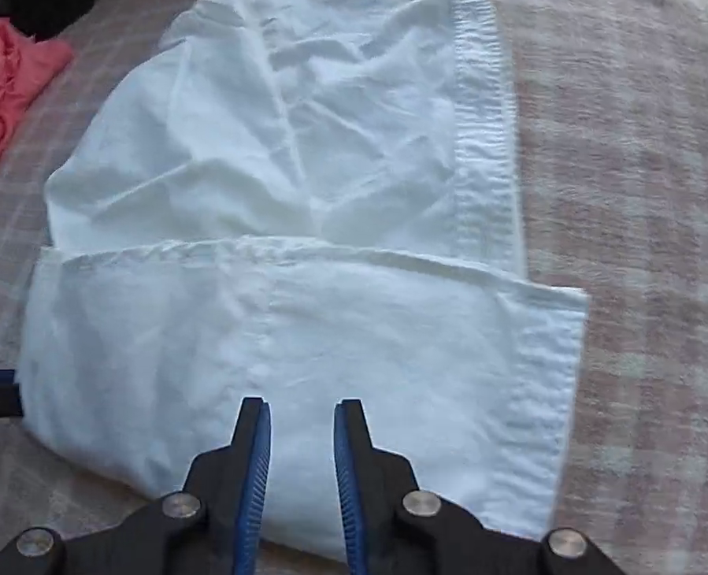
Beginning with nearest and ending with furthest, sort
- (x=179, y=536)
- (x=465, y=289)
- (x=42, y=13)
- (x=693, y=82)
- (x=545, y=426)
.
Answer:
(x=179, y=536) → (x=545, y=426) → (x=465, y=289) → (x=693, y=82) → (x=42, y=13)

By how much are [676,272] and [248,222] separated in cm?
19.6

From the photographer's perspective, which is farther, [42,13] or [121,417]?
[42,13]

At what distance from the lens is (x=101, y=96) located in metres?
0.309

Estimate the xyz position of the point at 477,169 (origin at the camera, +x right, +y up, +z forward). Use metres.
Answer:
(0.054, 0.051, 0.202)

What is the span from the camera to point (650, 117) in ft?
0.715

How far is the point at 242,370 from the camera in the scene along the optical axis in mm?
181

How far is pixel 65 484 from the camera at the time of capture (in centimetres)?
19.5

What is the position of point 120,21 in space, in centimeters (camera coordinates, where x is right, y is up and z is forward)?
(-20.5, 24.4, 35.4)

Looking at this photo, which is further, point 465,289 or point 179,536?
point 465,289

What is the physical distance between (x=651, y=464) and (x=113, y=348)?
0.230 m

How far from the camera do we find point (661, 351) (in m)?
0.174

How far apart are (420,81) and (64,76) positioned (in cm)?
31.3

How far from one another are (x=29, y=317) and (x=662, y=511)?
30.6cm

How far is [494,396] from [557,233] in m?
0.082

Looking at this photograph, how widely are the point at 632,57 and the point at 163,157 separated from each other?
0.919 ft

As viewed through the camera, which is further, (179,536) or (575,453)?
(575,453)

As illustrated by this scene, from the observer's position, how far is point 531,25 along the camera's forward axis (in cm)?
25.9

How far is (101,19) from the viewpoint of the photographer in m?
0.367

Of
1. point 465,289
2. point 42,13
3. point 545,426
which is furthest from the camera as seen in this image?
point 42,13

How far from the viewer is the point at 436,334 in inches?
7.13

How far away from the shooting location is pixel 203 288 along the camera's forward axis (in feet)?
0.633

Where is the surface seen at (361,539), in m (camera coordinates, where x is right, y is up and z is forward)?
(0.002, -0.042, 0.073)
